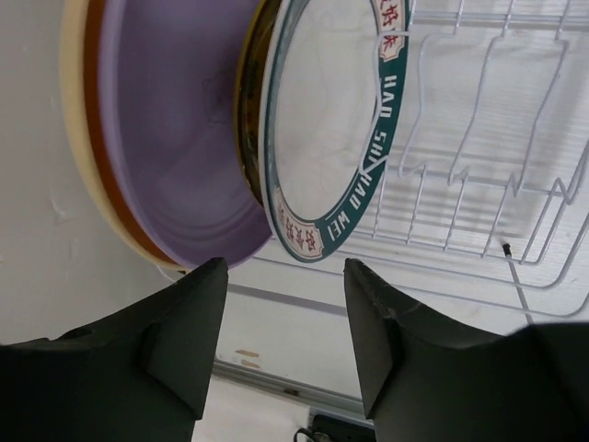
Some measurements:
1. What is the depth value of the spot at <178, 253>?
7.0 inches
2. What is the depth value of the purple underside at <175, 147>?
7.2 inches
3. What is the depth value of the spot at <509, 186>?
11.3 inches
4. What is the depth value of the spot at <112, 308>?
15.0 inches
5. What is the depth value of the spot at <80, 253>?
12.8 inches
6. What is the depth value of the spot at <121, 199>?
5.7 inches
